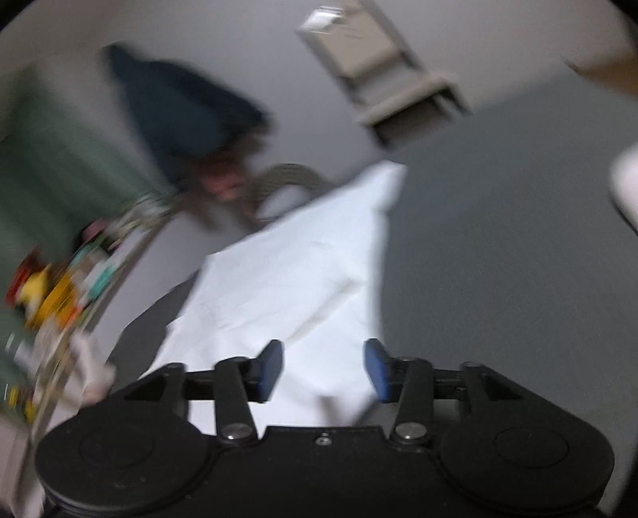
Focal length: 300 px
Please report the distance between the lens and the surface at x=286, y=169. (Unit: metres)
1.616 metres

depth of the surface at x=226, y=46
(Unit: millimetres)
1126 millimetres

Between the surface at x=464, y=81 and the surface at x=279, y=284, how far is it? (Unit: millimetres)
1517 millimetres

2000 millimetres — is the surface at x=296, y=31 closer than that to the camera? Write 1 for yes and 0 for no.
1

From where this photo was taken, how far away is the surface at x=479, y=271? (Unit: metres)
0.199 metres

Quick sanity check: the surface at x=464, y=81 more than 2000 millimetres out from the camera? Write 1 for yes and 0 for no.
0

